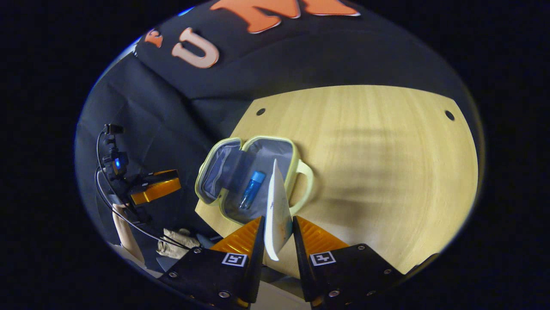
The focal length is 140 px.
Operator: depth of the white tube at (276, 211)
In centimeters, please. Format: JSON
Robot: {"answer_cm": 11.2}
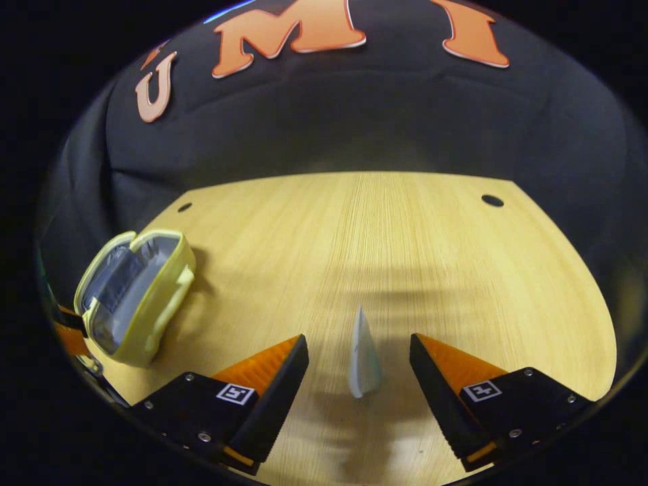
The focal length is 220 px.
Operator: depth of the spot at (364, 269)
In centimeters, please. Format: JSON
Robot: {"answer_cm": 26.2}
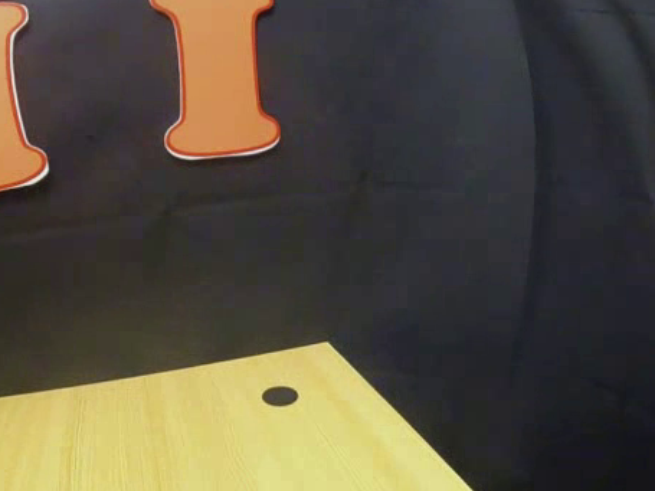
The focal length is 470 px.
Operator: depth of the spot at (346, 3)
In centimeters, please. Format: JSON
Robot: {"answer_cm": 60.6}
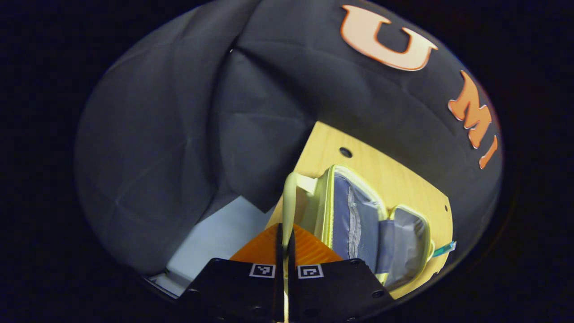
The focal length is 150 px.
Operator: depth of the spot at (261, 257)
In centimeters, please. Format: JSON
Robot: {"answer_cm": 6.8}
